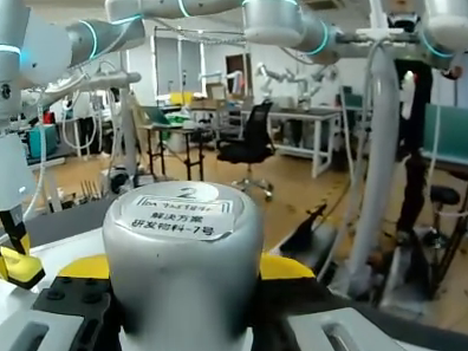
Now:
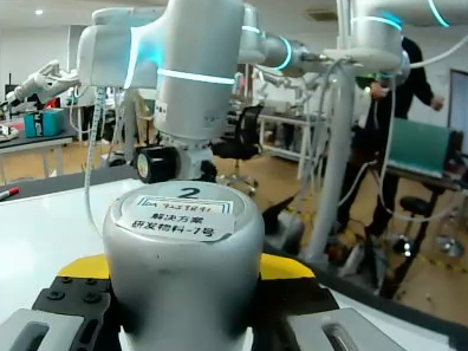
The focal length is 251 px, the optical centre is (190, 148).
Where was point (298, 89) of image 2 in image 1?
[303, 82]
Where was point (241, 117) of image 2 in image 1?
[251, 116]
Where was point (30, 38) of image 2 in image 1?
hidden
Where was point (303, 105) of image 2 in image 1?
[310, 99]
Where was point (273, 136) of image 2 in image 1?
[280, 134]
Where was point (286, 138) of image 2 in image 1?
[294, 135]
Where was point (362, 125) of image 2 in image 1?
[406, 115]
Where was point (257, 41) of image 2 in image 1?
[294, 17]
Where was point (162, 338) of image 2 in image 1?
on the gripper
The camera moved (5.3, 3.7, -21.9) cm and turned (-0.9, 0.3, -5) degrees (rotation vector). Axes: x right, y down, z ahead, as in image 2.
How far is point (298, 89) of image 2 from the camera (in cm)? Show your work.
In image 1: (303, 82)
Lens distortion: too large to triangulate
Depth ~ 349.0 cm
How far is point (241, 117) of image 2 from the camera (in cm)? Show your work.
In image 1: (251, 116)
Lens distortion: small
With the camera's turn undone = (251, 116) rotated by (0.9, -0.3, 5) degrees = (252, 117)
Disparity in x = 252 - 241 = 11 px
Pixels from centre = 252 - 190 = 62 px
Depth = (focal length * move right - pixels from centre * move ahead) / disparity = (251 * 5.3 - 62 * (-21.9)) / 11 = (1330.3 - (-1357.8)) / 11 = 2688.1 / 11 = 244.4 cm
